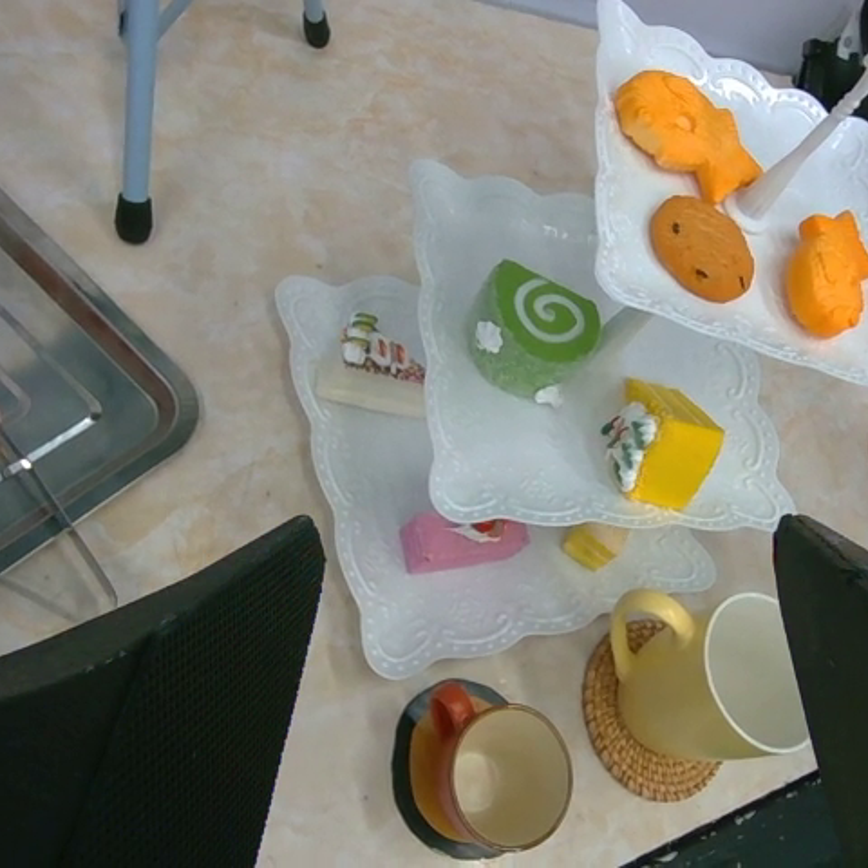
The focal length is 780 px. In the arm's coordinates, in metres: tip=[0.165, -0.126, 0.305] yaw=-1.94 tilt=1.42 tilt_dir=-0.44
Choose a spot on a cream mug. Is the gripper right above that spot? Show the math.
Cream mug: at (707, 679)
Going straight down, the gripper lands at: (268, 750)
Error right in the picture: about 0.182 m
Error up in the picture: about 0.033 m
Picture right, in the arm's axes = (cos(yaw), sin(yaw)) = (cos(-1.94), sin(-1.94)) = (-0.361, -0.933)
Picture up, in the arm's axes = (-sin(yaw), cos(yaw)) = (0.933, -0.361)
Move = error right * picture right + error up * picture up = 0.182 * (-0.361, -0.933) + 0.033 * (0.933, -0.361) = (-0.035, -0.182) m
Goal = tip + move = (0.165, -0.126) + (-0.035, -0.182) = (0.130, -0.308) m
Length of the move = sqrt((-0.035)^2 + (-0.182)^2) = 0.185 m
Lined up (within 0.02 m)? 0.185 >= 0.02, so no
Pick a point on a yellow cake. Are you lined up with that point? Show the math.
Yellow cake: at (666, 434)
Going straight down, the gripper lands at: (268, 750)
Error right in the picture: about 0.119 m
Error up in the picture: about 0.118 m
Picture right, in the arm's axes = (cos(yaw), sin(yaw)) = (cos(-1.94), sin(-1.94)) = (-0.361, -0.933)
Picture up, in the arm's axes = (-sin(yaw), cos(yaw)) = (0.933, -0.361)
Move = error right * picture right + error up * picture up = 0.119 * (-0.361, -0.933) + 0.118 * (0.933, -0.361) = (0.067, -0.154) m
Goal = tip + move = (0.165, -0.126) + (0.067, -0.154) = (0.232, -0.280) m
Length of the move = sqrt(0.067^2 + (-0.154)^2) = 0.168 m
Lined up (within 0.02 m)? 0.168 >= 0.02, so no
